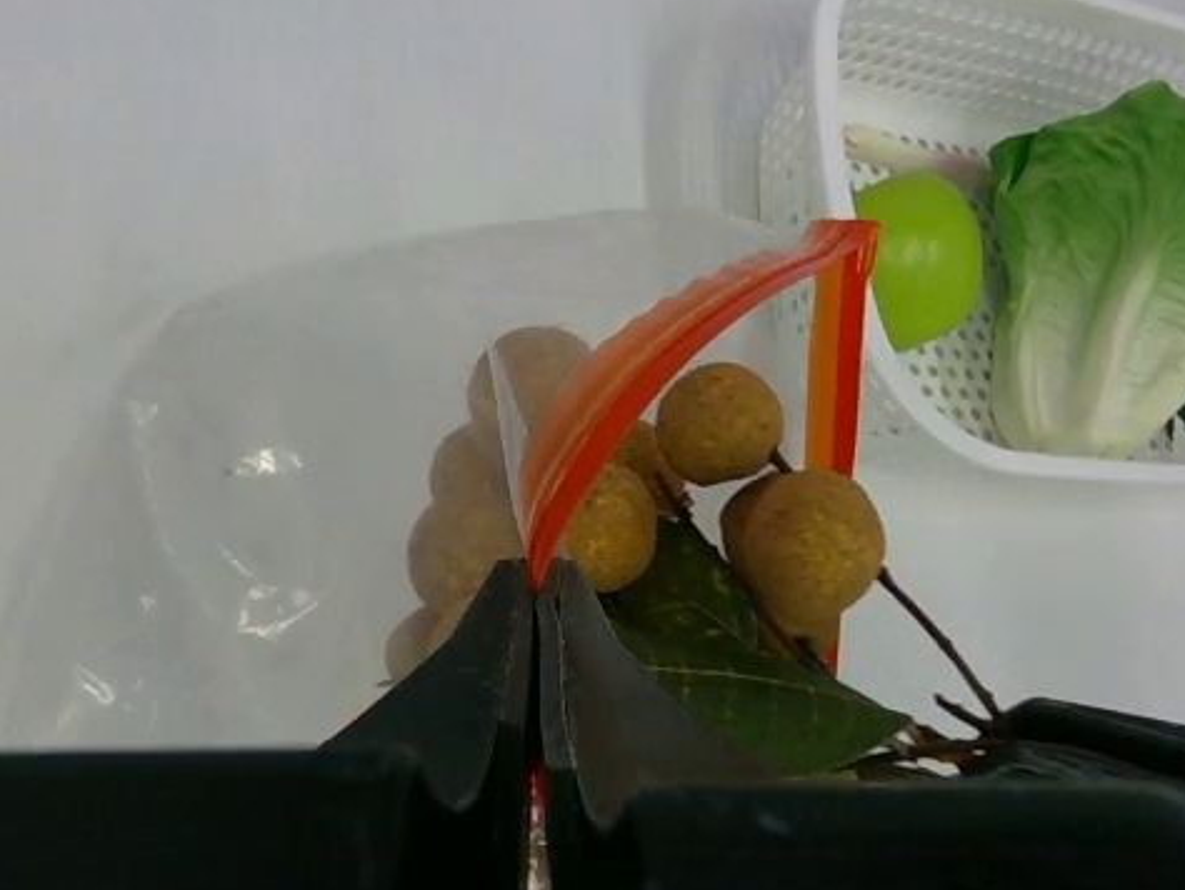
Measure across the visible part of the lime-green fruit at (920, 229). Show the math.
Actual size ≈ 6.9 cm
Opposite edges: (908, 172), (942, 334)
Apparent size = √((942 - 908)² + (334 - 172)²) = 166 px
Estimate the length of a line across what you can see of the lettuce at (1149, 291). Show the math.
Actual size ≈ 16.6 cm
Opposite edges: (1147, 83), (1151, 436)
Apparent size = √((1151 - 1147)² + (436 - 83)²) = 353 px
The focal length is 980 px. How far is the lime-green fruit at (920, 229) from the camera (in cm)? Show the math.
Depth = focal length × actual size / apparent size = 980 × 6.9 / 166 = 40.7 cm
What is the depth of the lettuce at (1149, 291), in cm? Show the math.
Depth = focal length × actual size / apparent size = 980 × 16.6 / 353 = 46.1 cm
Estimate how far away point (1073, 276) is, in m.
0.44
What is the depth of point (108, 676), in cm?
32.2
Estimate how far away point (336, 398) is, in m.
0.37
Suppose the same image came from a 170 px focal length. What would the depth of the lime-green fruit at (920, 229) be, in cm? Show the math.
Depth = focal length × actual size / apparent size = 170 × 6.9 / 166 = 7.1 cm
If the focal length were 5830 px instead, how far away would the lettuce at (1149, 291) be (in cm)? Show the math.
Depth = focal length × actual size / apparent size = 5830 × 16.6 / 353 = 274.2 cm
